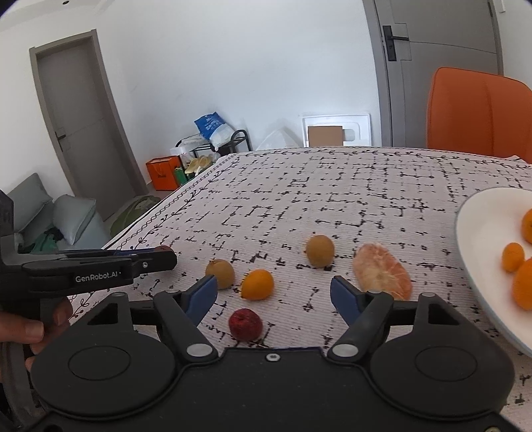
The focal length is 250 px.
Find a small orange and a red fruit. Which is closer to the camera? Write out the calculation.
Small orange: at (257, 284), depth ≈ 18.9 cm
Red fruit: at (245, 324), depth ≈ 15.8 cm
Compare the depths: 15.8 < 18.9
Closer to the camera: red fruit
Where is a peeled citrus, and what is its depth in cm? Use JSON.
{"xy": [382, 271], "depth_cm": 17.0}
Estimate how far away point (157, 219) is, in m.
0.348
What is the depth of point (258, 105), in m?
1.704
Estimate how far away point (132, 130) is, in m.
2.244
